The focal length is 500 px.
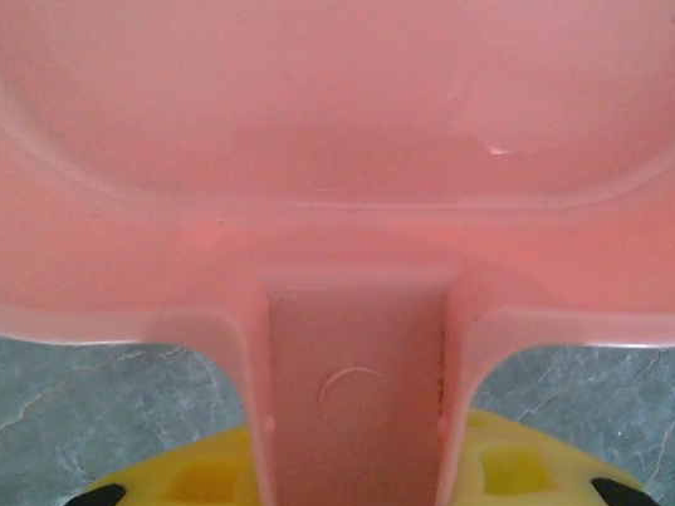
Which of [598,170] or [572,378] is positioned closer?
[598,170]

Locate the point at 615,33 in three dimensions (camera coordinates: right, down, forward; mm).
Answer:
(42, -33, 72)

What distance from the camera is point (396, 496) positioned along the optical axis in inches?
2.60

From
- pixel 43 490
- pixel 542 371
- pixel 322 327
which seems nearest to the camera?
pixel 322 327

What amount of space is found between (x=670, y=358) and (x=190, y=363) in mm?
408

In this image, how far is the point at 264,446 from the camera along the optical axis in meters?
0.062

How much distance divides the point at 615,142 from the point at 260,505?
0.073 metres

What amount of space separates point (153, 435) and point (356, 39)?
0.962 feet

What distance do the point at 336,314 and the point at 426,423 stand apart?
0.018m

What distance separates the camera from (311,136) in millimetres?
79

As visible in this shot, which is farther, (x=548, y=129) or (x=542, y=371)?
(x=542, y=371)

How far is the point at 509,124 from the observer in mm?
77

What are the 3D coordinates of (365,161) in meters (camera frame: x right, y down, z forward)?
(0.004, -0.015, 0.079)

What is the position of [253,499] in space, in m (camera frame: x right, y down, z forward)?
(-0.011, 0.031, 0.063)

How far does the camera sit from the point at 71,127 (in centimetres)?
7.9

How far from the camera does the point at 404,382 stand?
0.203 ft

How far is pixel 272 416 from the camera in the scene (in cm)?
6.3

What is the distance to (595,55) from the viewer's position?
0.073 meters

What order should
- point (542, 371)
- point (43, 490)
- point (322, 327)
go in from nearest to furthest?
point (322, 327) → point (43, 490) → point (542, 371)

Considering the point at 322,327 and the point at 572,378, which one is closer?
the point at 322,327

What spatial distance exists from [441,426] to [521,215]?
33 millimetres

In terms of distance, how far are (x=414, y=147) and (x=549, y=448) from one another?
48mm

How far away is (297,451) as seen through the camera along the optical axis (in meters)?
0.065
